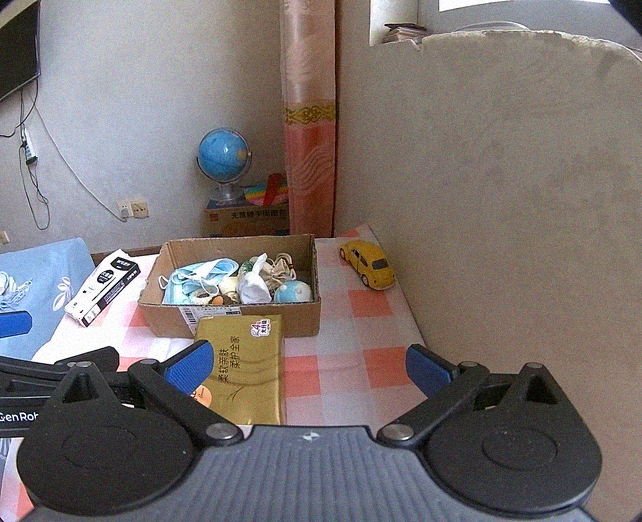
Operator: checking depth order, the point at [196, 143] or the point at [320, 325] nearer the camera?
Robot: the point at [320, 325]
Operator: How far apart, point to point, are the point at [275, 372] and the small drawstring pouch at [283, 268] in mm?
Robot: approx. 163 mm
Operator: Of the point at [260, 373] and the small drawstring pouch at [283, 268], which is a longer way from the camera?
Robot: the small drawstring pouch at [283, 268]
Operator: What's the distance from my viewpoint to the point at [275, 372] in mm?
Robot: approx. 265 mm
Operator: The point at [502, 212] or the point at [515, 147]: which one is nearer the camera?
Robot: the point at [515, 147]
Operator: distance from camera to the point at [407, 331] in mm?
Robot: approx. 377 mm
